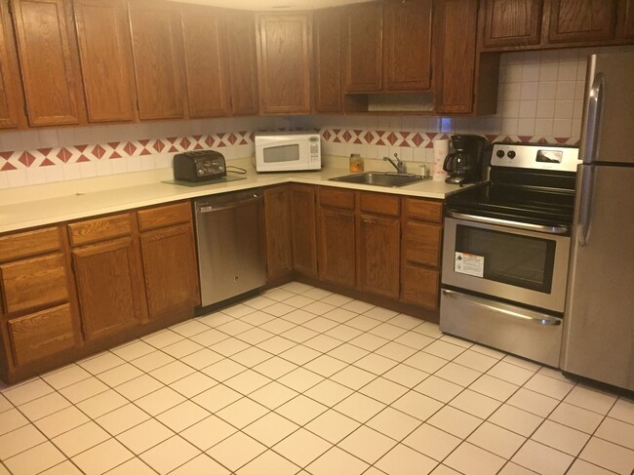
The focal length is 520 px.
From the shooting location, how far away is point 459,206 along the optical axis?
3205 millimetres

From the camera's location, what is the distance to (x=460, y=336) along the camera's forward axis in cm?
334

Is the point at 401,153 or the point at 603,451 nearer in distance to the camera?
the point at 603,451

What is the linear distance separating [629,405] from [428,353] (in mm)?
1061

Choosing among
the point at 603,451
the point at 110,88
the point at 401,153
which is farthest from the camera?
the point at 401,153

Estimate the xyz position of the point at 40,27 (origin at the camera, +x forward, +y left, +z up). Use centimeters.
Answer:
(300, 159, 121)

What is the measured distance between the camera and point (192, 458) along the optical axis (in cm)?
230

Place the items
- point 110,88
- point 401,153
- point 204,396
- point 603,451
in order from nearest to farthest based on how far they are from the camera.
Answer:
point 603,451 → point 204,396 → point 110,88 → point 401,153

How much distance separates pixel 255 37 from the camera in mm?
4121

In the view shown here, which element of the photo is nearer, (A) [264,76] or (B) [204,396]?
(B) [204,396]

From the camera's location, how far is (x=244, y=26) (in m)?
4.05

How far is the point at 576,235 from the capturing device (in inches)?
104

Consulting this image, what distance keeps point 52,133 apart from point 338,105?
6.81 feet

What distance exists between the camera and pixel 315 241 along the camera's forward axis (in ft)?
13.6

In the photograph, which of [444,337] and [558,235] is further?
[444,337]

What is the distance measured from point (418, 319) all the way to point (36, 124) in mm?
2753

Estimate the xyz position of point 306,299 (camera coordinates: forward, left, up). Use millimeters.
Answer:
(4078, 80, -488)

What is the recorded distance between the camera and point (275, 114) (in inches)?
169

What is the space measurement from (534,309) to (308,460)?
5.13 ft

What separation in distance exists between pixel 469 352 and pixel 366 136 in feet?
6.72

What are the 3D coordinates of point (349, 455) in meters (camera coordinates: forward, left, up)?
(2.28, -0.14, -0.96)

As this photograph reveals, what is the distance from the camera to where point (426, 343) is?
3311 millimetres

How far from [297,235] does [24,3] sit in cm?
238
